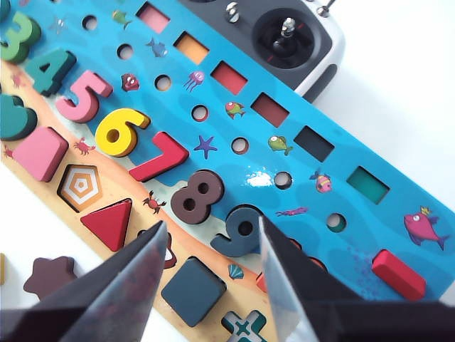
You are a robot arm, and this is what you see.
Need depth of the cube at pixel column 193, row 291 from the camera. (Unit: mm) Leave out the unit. 218
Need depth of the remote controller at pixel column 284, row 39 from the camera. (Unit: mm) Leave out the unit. 257
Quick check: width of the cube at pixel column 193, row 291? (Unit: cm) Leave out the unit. 3.3
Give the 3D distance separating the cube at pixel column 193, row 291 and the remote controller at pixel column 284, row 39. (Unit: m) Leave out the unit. 0.200
